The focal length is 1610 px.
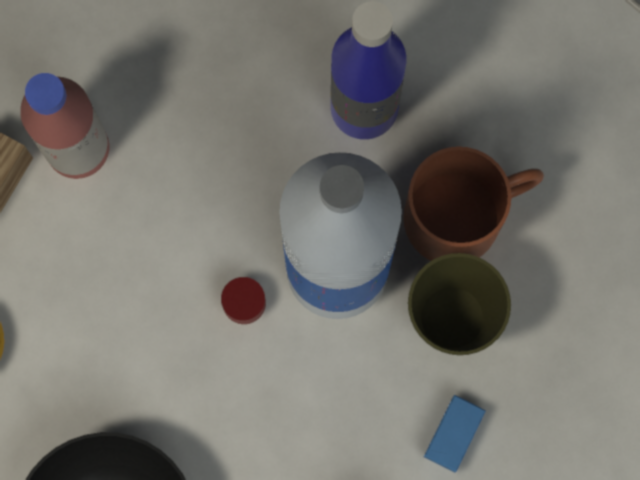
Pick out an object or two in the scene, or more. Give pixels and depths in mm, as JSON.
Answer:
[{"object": "bottle", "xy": [367, 74], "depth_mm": 1256}]

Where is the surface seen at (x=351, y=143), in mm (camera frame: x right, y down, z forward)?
(28, -85, 1413)

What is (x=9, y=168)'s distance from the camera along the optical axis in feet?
4.48

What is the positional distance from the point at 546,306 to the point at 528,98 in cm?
18.6

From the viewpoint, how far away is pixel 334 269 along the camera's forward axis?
115.4cm

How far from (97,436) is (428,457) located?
0.27m

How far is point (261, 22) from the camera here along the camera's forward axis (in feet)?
4.71

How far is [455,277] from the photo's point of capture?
1360 millimetres

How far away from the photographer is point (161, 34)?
143.3cm

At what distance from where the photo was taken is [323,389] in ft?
4.50

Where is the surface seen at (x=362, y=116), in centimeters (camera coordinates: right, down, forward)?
(3.5, -10.3, 134.1)

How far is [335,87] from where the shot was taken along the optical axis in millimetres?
1313

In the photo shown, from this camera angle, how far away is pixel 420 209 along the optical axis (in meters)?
1.40

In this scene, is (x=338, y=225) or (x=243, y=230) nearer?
(x=338, y=225)

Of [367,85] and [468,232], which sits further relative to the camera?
[468,232]

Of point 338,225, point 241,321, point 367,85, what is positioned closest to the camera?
point 338,225

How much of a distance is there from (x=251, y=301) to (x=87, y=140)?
193 millimetres

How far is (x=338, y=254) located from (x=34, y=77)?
290mm
